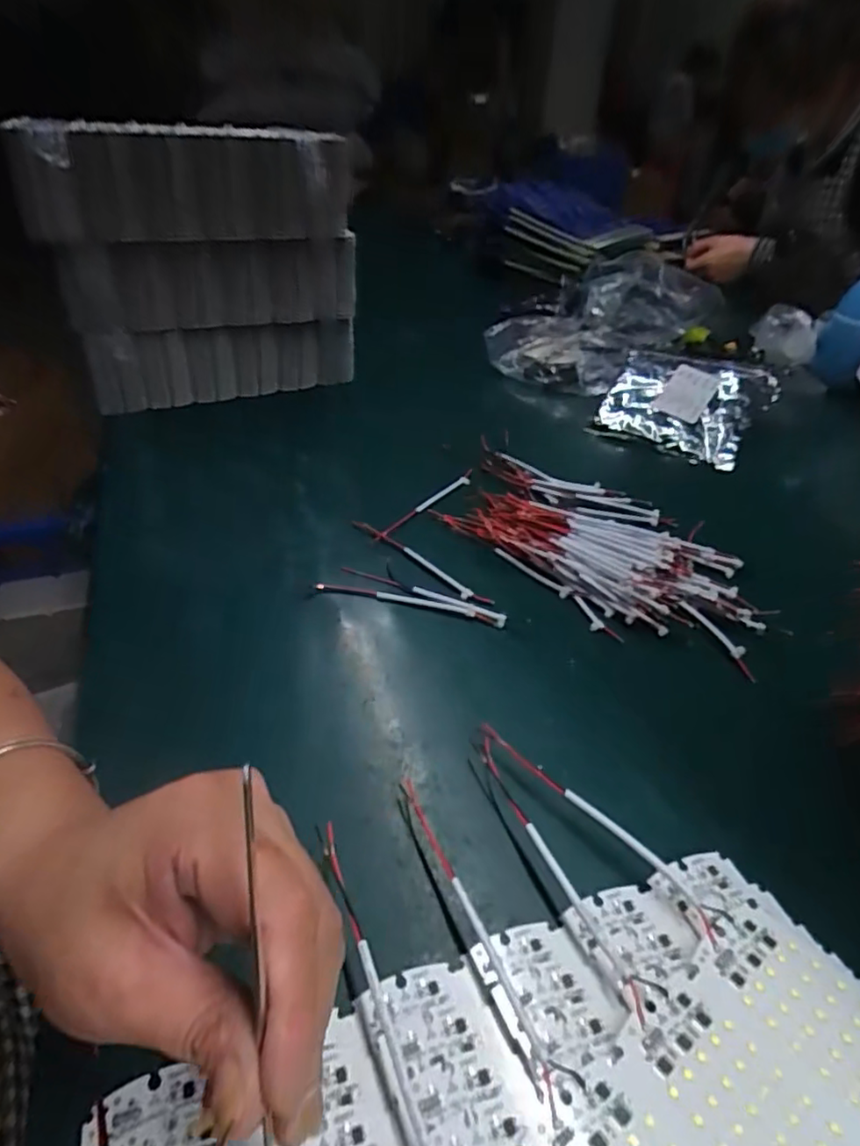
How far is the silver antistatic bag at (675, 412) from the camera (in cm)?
70.0
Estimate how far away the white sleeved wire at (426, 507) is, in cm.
55.9
